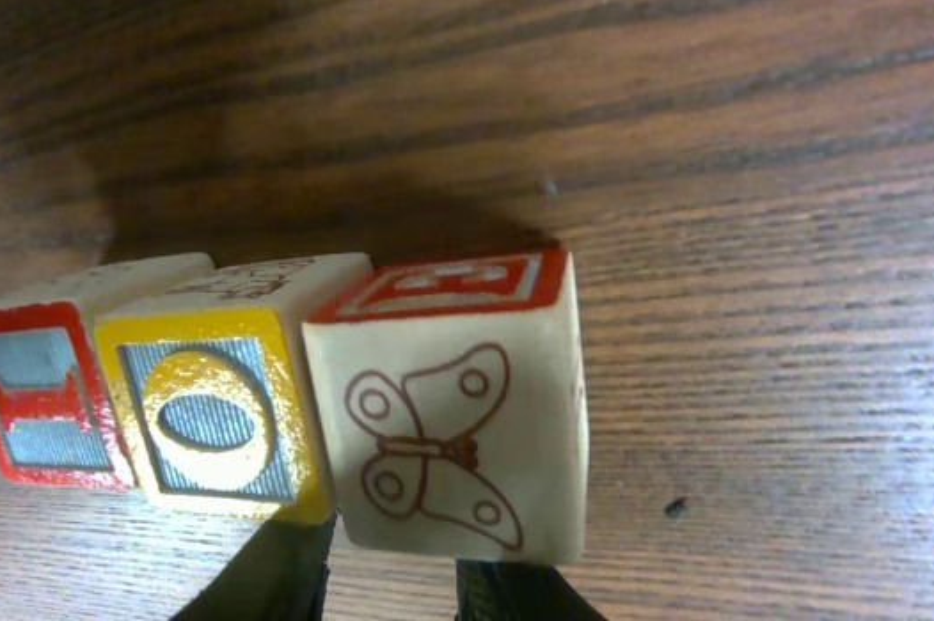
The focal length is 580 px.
**Question:** Which way, up or down in the wrist camera picture, should the jaws move so they point straight at the red-bordered block near (20, 346)?
A. down B. up
**Answer:** B

**Question:** Looking at the gripper, is the red-bordered block near (20, 346) off to its left or its right?
A. right B. left
**Answer:** B

**Question:** What move do the gripper fingers need, in their own frame, to reach the butterfly block near (446, 345)?
A. 0.7cm right; 4.1cm down; 1.8cm back B. 0.7cm right; 4.1cm up; 1.8cm back
**Answer:** B

